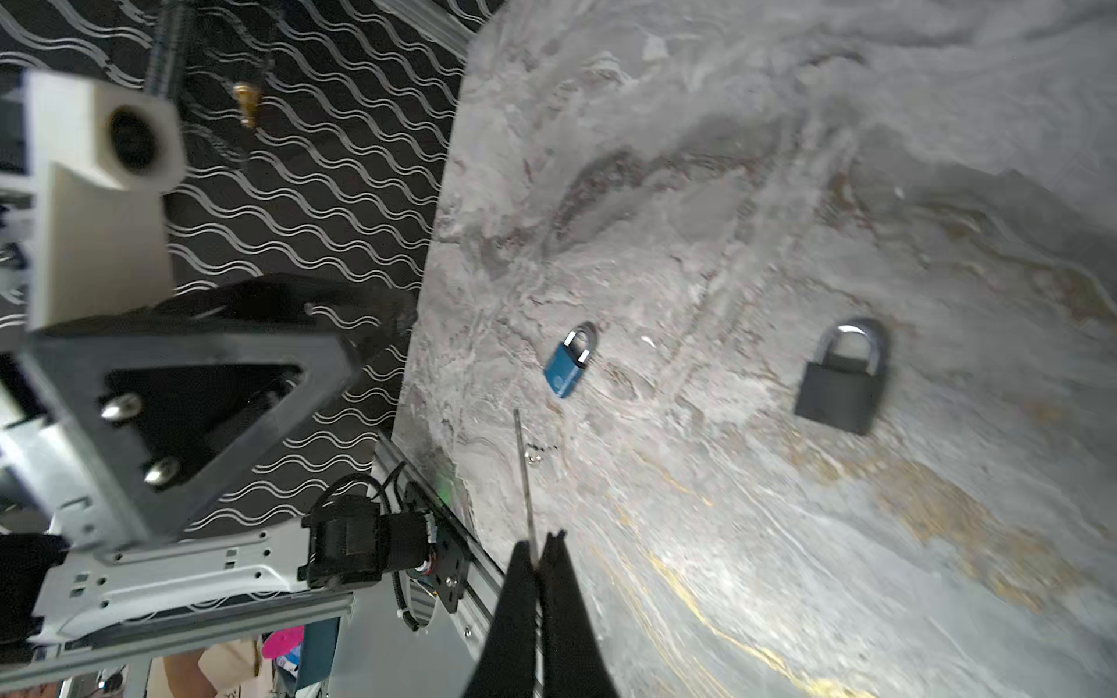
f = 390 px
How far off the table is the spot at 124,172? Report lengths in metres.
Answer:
0.288 metres.
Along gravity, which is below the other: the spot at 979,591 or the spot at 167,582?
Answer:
The spot at 979,591.
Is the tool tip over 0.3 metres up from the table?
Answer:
No.
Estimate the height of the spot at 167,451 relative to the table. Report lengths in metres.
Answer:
0.258 metres.
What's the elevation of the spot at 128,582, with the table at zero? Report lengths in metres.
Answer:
0.286 metres.
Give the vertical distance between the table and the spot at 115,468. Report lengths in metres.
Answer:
0.269 metres.
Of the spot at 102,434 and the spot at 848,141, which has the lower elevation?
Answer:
The spot at 848,141.
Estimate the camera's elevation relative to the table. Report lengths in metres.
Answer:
0.248 metres.
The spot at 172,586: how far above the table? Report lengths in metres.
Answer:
0.256 metres.
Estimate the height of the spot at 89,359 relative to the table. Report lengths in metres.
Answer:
0.278 metres.
